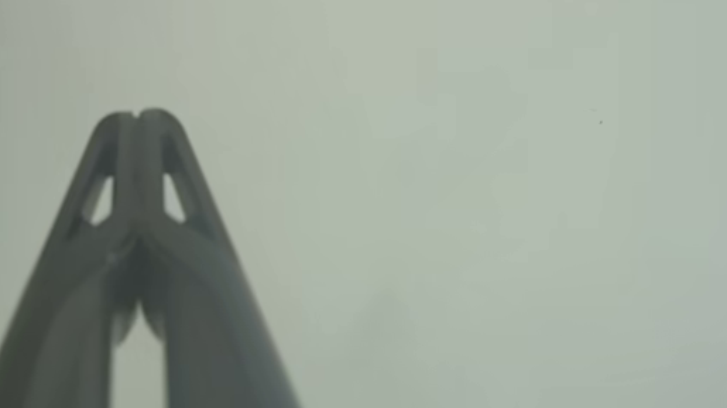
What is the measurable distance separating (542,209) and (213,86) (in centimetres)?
41.5

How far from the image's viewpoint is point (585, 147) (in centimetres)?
82.8

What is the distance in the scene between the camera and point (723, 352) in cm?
115.5

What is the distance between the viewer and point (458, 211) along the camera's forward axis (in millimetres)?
870

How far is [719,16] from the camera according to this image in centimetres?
74.2

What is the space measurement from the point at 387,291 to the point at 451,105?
286 mm

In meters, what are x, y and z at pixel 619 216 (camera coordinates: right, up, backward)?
(0.284, -0.008, -0.912)

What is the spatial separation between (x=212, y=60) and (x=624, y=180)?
0.48 metres

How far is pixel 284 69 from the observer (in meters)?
0.69

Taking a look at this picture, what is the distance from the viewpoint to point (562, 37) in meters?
0.72

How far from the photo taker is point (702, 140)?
851 mm

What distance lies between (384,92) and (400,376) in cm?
45.3

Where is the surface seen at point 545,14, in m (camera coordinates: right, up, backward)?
(0.170, 0.182, -0.706)

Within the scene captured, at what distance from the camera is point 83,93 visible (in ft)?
2.16

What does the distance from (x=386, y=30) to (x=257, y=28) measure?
0.12 meters

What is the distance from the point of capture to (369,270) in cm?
92.0

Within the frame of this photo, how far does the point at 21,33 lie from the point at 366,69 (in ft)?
1.13

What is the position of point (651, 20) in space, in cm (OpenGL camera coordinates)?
(26.9, 17.8, -72.9)
